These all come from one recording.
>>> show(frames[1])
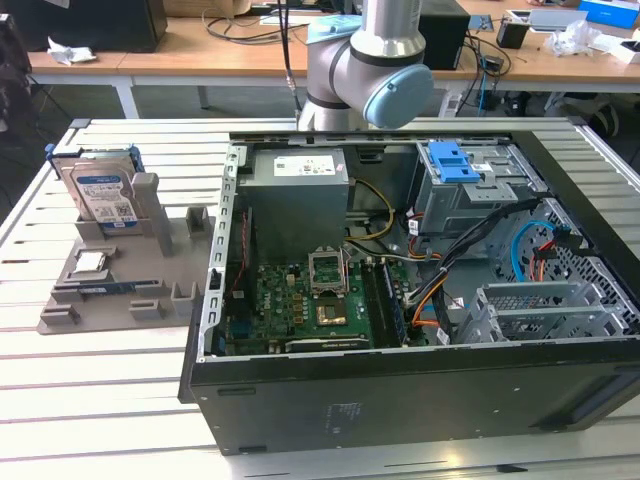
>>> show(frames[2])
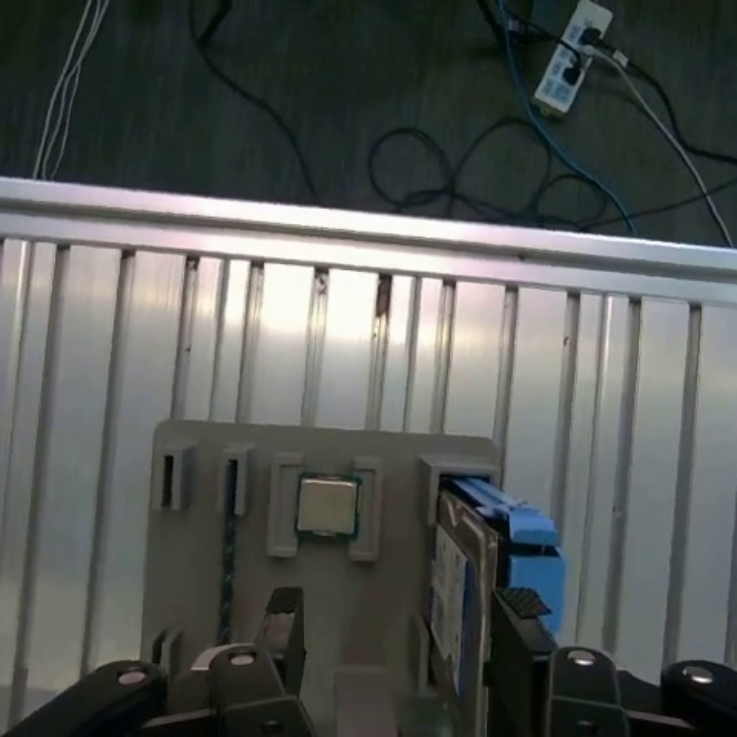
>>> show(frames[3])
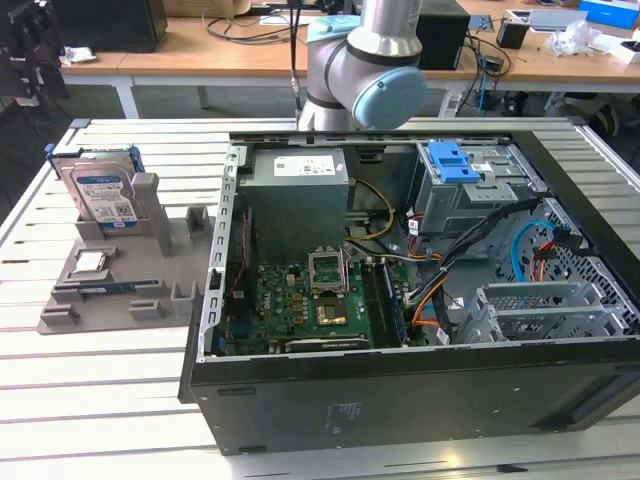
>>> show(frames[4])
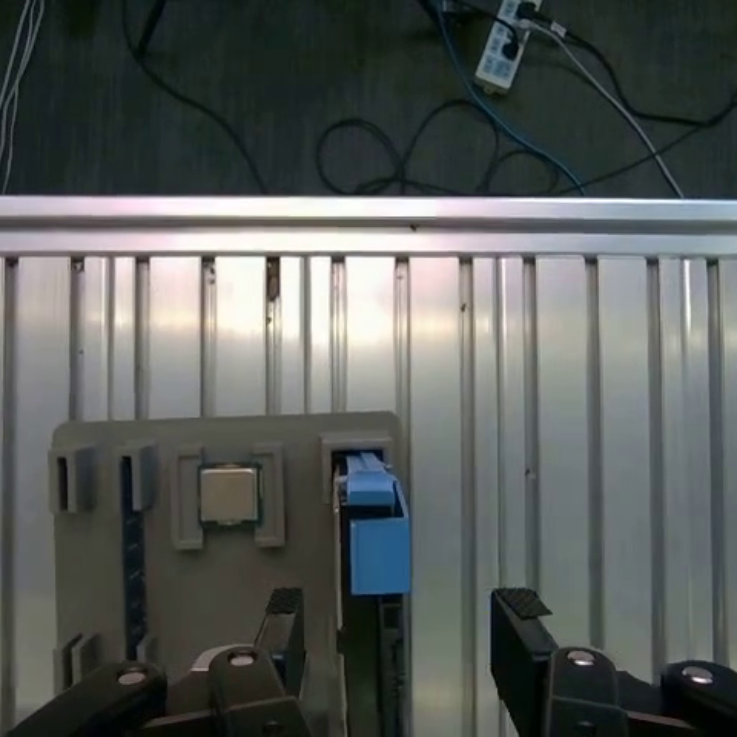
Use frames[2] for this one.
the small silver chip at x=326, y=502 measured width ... 0.03 m
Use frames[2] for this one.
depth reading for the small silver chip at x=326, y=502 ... 0.35 m
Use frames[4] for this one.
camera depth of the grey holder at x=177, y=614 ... 0.36 m
